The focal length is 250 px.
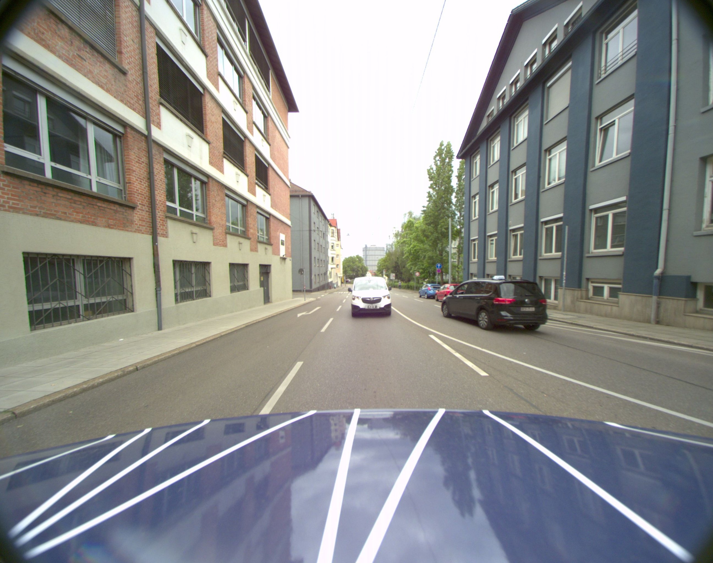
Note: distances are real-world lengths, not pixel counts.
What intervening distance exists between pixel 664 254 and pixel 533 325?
6.57m

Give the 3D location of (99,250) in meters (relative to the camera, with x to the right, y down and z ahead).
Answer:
(-6.48, -0.85, 6.27)

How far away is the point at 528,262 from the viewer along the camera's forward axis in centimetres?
1526

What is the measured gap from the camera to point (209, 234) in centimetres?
1089

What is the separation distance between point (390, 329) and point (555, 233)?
1155 centimetres

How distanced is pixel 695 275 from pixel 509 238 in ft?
32.9

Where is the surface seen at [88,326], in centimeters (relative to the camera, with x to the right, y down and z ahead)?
(-655, 103, 608)

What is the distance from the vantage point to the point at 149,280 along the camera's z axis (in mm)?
7779

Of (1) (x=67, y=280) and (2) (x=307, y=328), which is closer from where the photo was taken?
(1) (x=67, y=280)

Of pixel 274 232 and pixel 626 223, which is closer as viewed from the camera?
pixel 626 223

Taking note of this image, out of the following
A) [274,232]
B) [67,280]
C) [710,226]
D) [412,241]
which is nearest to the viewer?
[67,280]

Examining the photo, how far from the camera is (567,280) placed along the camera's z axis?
40.6 feet

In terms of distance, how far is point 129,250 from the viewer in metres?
7.14

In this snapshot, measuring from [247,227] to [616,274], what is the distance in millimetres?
17942

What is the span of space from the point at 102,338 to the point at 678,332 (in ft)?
54.8

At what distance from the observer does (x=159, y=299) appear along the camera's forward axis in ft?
26.7

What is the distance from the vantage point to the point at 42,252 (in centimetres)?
515

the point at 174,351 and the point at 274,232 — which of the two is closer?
the point at 174,351

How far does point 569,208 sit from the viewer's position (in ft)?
40.0

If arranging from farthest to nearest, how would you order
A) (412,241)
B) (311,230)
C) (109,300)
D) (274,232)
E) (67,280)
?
(412,241)
(311,230)
(274,232)
(109,300)
(67,280)

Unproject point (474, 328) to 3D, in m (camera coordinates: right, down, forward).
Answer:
(4.11, 1.56, 8.83)

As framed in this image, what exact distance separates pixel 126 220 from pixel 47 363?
154 inches

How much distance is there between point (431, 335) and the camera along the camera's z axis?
24.5 feet
